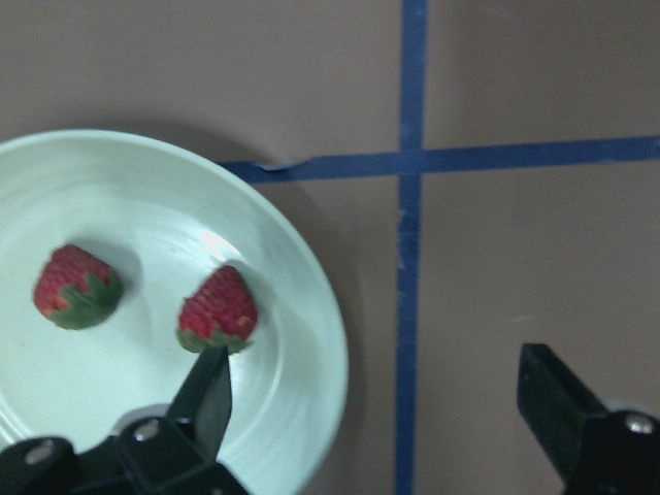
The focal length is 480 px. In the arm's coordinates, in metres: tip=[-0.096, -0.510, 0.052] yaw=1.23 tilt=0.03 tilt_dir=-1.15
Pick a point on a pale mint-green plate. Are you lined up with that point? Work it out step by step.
Pale mint-green plate: at (150, 206)
Going straight down, the gripper lands at: (369, 305)
Gap right in the picture ~ -0.089 m
Gap up in the picture ~ 0.046 m
Picture right, in the arm's axes = (cos(yaw), sin(yaw)) = (cos(1.23), sin(1.23)) = (0.334, 0.942)
Picture up, in the arm's axes = (-sin(yaw), cos(yaw)) = (-0.942, 0.334)
Move = gap right * picture right + gap up * picture up = -0.089 * (0.334, 0.942) + 0.046 * (-0.942, 0.334) = (-0.073, -0.068) m
Target = tip + move = (-0.096, -0.510) + (-0.073, -0.068) = (-0.169, -0.578) m
Length of the move = sqrt((-0.073)**2 + (-0.068)**2) = 0.100 m
Lined up (within 0.02 m)? 0.100 >= 0.02, so no
